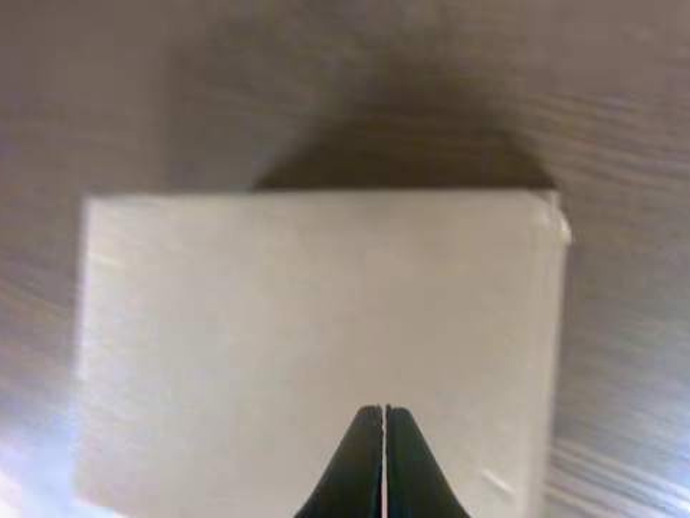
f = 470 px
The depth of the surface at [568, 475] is 23 centimetres.
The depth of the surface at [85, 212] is 39 centimetres.
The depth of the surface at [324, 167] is 28 centimetres.
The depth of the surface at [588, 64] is 20 centimetres.
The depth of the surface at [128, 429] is 21 centimetres.
